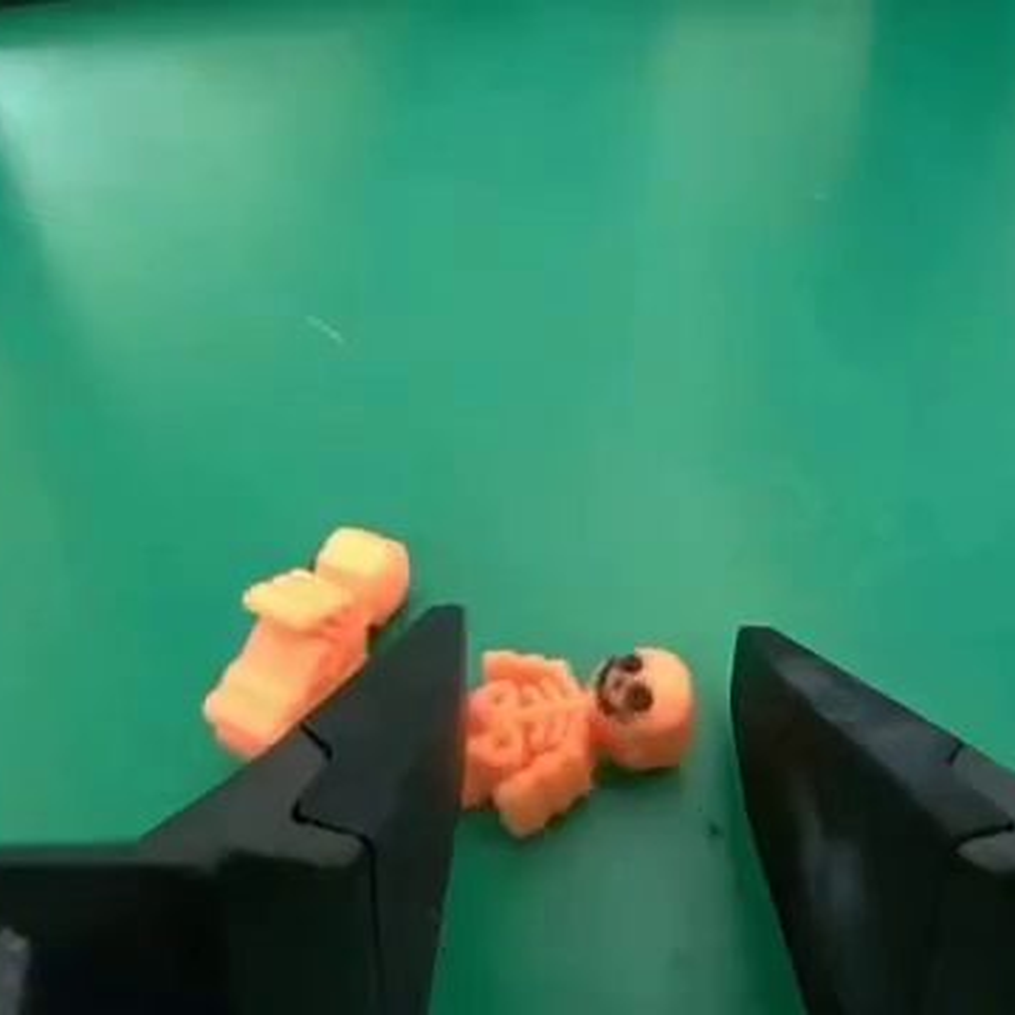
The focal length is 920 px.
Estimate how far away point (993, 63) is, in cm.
18.4
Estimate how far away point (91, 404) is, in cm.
14.9
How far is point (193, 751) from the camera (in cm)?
11.2
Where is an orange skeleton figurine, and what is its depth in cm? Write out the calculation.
Location: (325, 604)
Opposite edges: (207, 714), (399, 544)
Span in pixels = √((399 − 207)² + (714 − 544)²) = 256 px
True span ≈ 3.1 cm
Depth = focal length × true span ÷ span in pixels = 920 × 3.1 ÷ 256 = 11.1 cm
